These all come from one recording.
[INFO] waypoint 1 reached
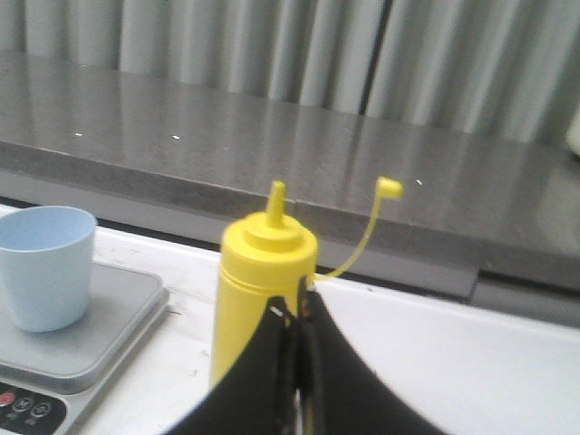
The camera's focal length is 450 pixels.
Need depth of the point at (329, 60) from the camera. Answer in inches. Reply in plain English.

The distance between the lens and the point at (329, 60) is 41.5 in.

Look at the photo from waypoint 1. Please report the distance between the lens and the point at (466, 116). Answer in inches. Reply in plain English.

The distance from the camera to the point at (466, 116) is 40.7 in.

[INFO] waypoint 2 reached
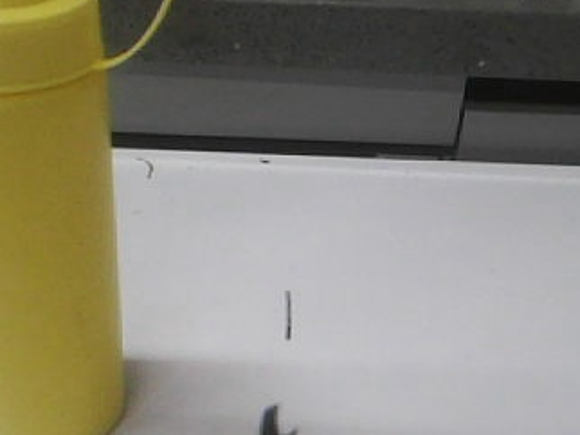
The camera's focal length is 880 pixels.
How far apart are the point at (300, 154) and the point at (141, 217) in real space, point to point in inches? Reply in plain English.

The 3D distance between the point at (300, 154) and the point at (141, 217) comes to 4.9 in.

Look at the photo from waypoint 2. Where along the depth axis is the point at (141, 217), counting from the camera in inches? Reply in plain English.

Looking through the camera, the point at (141, 217) is about 18.5 in away.

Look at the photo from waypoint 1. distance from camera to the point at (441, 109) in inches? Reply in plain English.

Judging by eye, the point at (441, 109) is 41.4 in from the camera.

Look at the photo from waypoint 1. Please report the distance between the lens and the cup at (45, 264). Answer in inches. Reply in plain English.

The cup at (45, 264) has a depth from the camera of 12.5 in.

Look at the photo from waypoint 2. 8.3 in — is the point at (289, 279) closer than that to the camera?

No.

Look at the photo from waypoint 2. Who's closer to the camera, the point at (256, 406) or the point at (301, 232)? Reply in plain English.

Checking the point at (256, 406) against the point at (301, 232), the one with less depth is the point at (256, 406).

